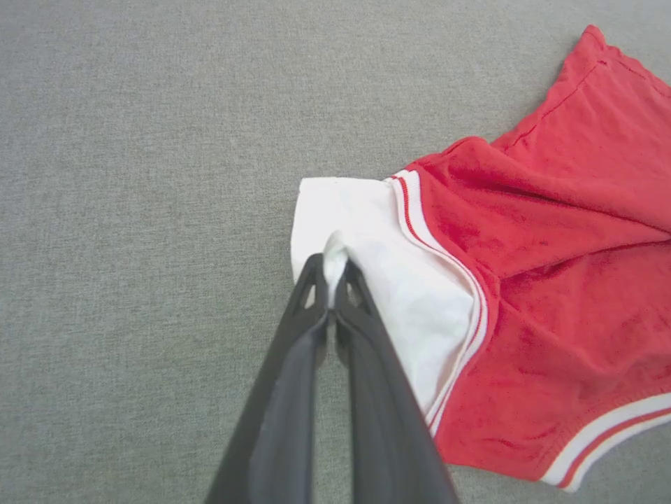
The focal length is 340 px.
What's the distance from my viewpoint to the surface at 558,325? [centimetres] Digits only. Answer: 19.0
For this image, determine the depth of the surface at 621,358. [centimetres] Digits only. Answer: 18.6
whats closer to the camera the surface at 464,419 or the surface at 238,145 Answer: surface at 464,419
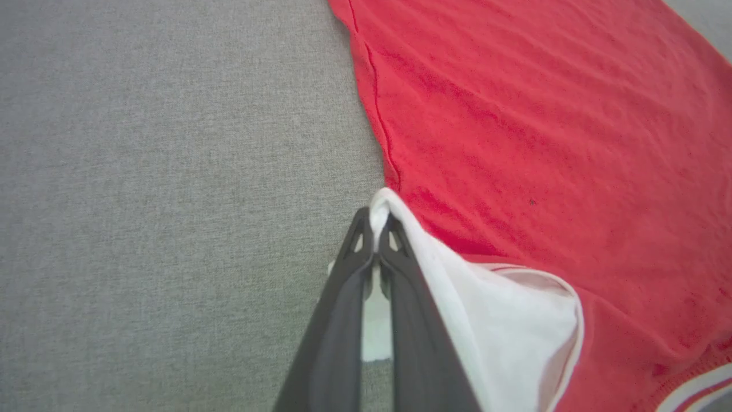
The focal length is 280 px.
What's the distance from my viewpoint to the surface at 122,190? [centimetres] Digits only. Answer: 15.1
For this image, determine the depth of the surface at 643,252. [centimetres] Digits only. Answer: 16.0
